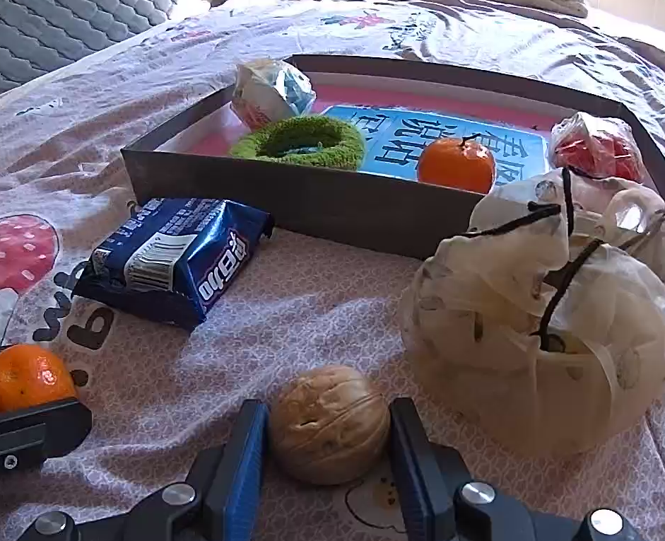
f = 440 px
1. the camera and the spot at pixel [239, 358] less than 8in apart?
Yes.
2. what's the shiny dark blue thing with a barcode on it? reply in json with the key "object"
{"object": "snack packet"}
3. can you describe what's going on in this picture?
a gripper is holding a walnut over a bed covered with a patterned sheet. around it are a blue snack packet, a sheer drawstring bag and an orange fruit at the left edge. behind them is a shallow dark-sided box holding a green fuzzy ring, another orange fruit and some wrapped items.
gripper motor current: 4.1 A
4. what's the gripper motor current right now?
4.1 A
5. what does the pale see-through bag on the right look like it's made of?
thin sheer fabric, like mesh
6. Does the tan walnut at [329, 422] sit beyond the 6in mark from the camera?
No.
